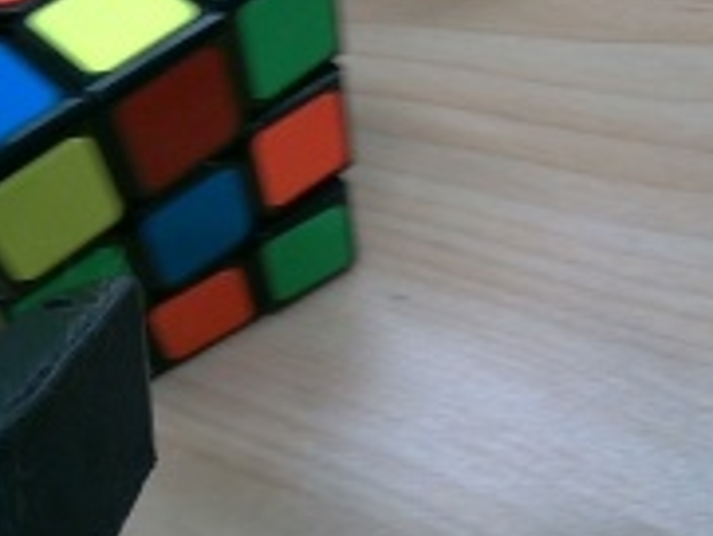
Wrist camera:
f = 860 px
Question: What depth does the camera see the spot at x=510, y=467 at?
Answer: approximately 125 millimetres

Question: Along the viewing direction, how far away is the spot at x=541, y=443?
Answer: approximately 126 millimetres

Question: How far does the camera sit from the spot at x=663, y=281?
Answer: approximately 141 millimetres

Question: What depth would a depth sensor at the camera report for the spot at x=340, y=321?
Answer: approximately 141 millimetres

